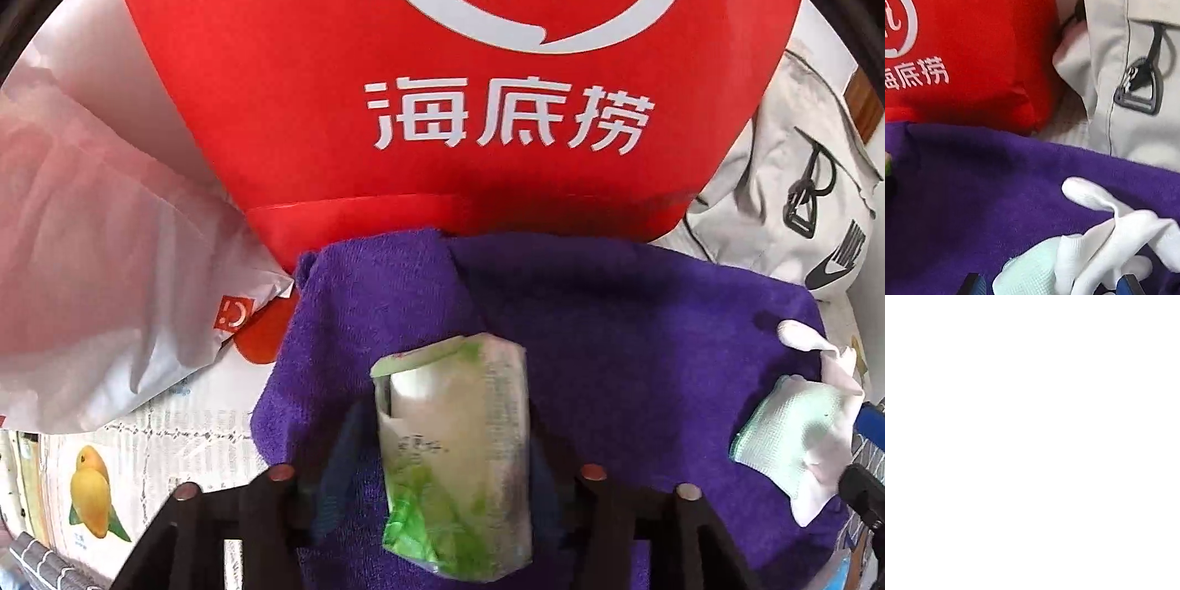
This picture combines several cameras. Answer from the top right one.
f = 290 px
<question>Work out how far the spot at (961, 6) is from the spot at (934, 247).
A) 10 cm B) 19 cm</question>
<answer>B) 19 cm</answer>
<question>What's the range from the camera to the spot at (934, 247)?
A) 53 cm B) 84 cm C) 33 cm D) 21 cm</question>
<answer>D) 21 cm</answer>
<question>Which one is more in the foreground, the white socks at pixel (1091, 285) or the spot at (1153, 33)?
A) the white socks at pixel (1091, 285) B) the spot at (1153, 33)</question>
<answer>A) the white socks at pixel (1091, 285)</answer>
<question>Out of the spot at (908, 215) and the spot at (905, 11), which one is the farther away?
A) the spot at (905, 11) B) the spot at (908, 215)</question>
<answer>B) the spot at (908, 215)</answer>
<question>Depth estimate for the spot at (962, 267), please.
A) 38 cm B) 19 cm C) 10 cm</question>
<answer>B) 19 cm</answer>
